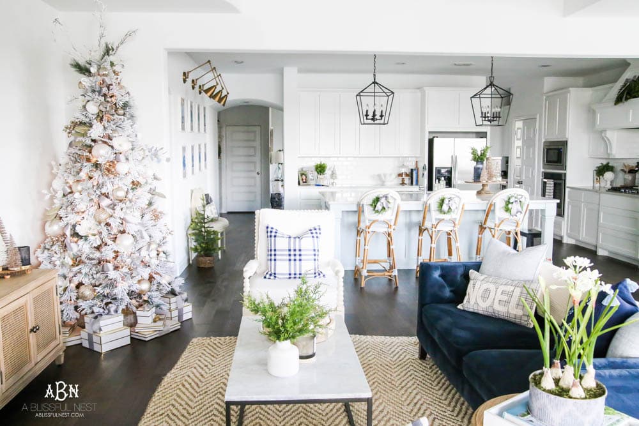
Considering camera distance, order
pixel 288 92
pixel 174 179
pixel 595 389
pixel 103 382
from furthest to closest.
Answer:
pixel 288 92 > pixel 174 179 > pixel 103 382 > pixel 595 389

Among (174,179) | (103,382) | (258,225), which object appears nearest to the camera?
(103,382)

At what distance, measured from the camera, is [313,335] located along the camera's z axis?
2.61 metres

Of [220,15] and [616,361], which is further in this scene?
[220,15]

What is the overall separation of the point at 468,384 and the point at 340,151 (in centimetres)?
629

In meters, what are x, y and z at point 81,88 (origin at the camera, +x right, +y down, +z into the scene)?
(-1.80, -0.94, 4.02)

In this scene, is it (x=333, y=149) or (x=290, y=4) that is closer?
(x=290, y=4)

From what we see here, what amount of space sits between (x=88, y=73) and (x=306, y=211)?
79.7 inches

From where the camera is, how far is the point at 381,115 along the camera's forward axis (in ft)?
20.2

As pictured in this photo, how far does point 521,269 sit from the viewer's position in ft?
10.8

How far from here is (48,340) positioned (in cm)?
343

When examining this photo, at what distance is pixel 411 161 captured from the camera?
8938mm

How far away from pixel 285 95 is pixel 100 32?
3870mm

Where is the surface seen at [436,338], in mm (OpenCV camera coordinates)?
(714, 763, 3246)

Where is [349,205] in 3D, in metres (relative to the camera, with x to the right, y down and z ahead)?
(0.34, -0.08, 6.02)

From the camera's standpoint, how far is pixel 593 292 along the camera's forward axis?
169cm

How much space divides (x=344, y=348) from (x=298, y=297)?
48cm

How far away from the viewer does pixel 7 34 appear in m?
3.80

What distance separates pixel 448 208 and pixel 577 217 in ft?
11.1

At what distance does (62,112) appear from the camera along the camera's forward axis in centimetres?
478

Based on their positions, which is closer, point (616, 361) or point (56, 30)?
point (616, 361)

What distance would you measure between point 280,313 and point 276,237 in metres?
1.72

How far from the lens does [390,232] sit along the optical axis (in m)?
5.79
